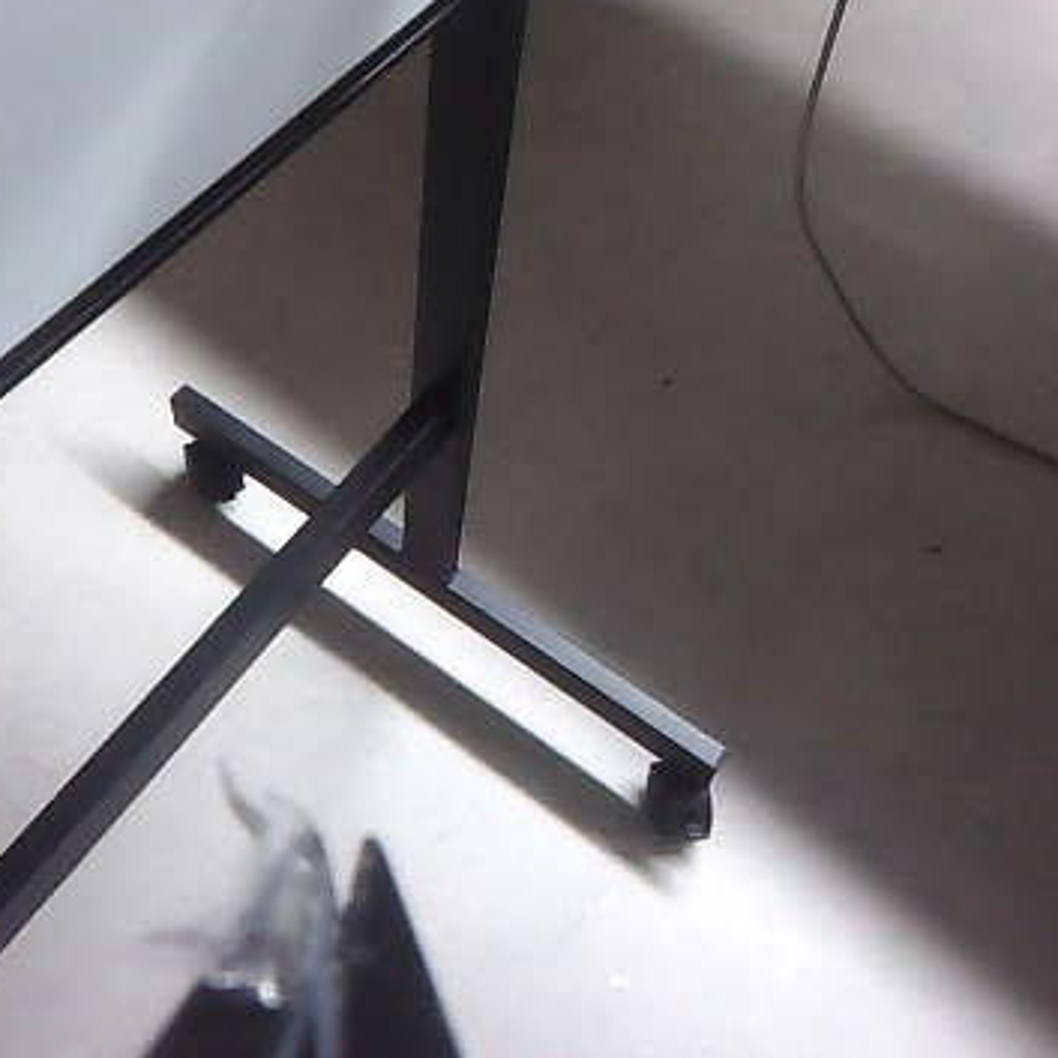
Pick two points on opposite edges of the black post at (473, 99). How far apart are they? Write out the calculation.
Real size ≈ 4.1 cm
Edge pixels: (431, 94), (514, 104)
Size in pixels = √((514 - 431)² + (104 - 94)²) = 84 px
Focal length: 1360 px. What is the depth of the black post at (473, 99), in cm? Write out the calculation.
Depth = focal length · real size / size in pixels = 1360 · 4.1 / 84 = 66.4 cm
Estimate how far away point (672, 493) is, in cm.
123.9
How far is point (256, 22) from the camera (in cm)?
46.8
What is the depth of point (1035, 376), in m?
1.338
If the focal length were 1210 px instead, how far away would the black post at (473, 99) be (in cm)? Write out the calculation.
Depth = focal length · real size / size in pixels = 1210 · 4.1 / 84 = 59.1 cm
